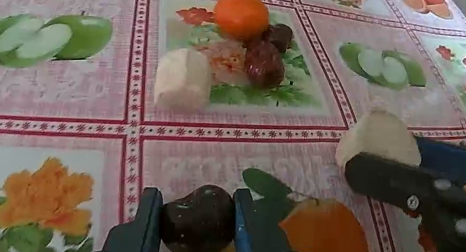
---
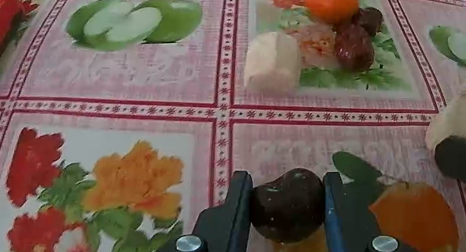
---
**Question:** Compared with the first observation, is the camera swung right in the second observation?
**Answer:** no

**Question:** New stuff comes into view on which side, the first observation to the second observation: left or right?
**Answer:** left

